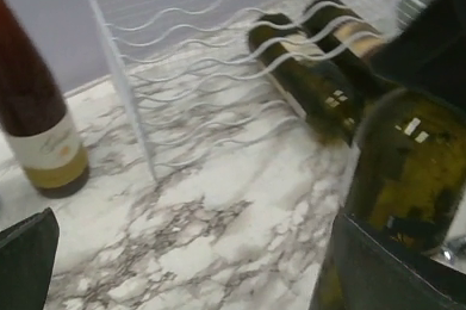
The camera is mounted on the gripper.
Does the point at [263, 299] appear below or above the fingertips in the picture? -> Below
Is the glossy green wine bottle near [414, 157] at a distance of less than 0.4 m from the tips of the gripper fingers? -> Yes
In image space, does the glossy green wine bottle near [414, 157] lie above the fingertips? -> Yes
